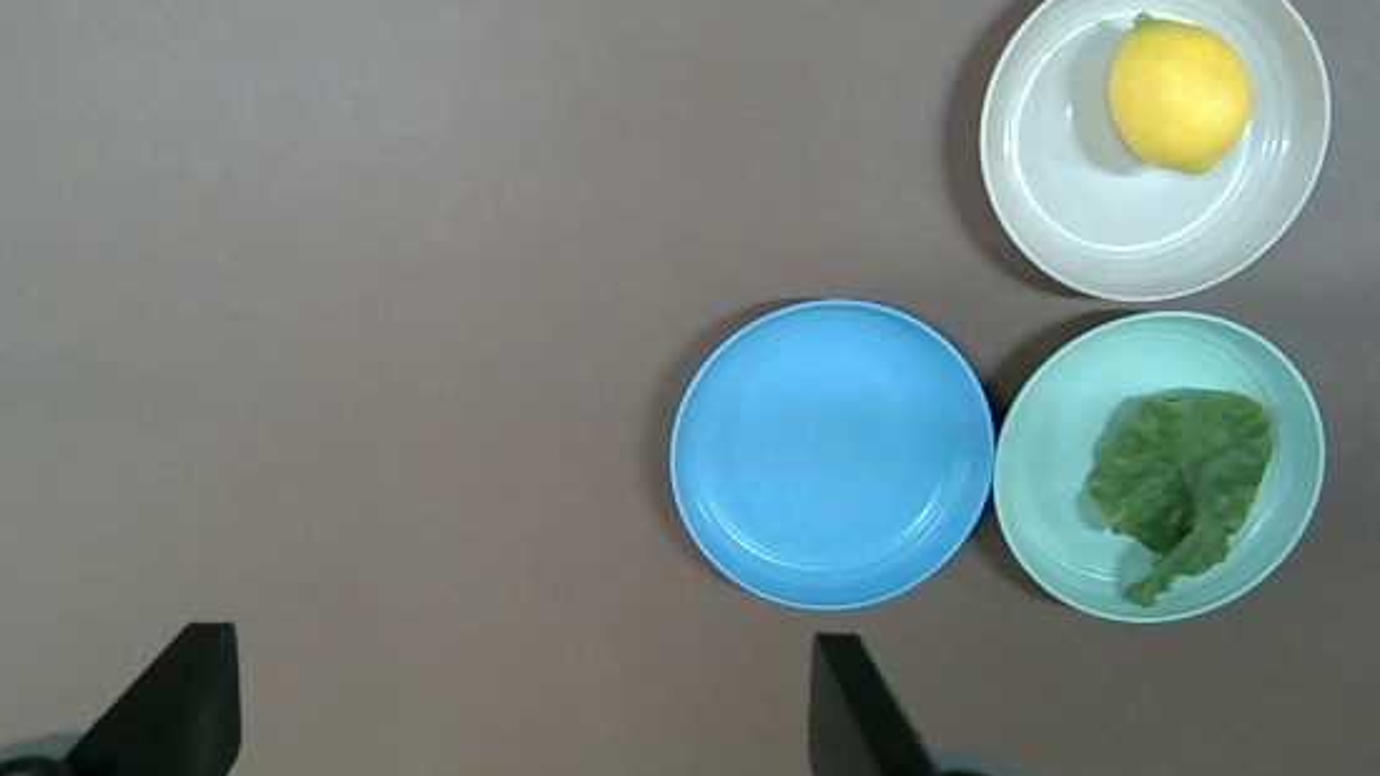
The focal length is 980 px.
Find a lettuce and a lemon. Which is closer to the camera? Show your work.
Lettuce: pixel (1178, 483), depth ~ 58.8 cm
Lemon: pixel (1178, 96), depth ~ 51.4 cm
Comparison: 51.4 < 58.8
Closer: lemon
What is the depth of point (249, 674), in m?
0.660
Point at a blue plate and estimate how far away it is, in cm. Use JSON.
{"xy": [834, 453], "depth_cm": 61.3}
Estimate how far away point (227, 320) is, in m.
0.622
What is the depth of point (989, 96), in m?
0.556
